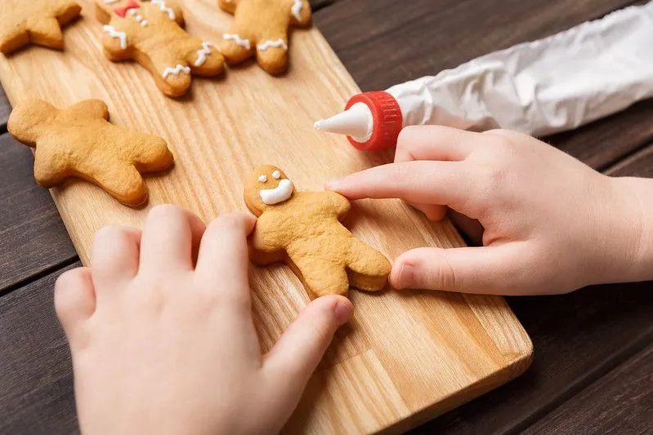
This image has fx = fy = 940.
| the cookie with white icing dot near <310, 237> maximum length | 2.8 inches |
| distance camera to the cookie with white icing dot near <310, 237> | 15.7 inches |
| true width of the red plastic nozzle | 1.0 inches |
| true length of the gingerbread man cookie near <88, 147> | 2.8 inches |
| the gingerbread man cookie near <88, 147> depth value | 16.2 inches |
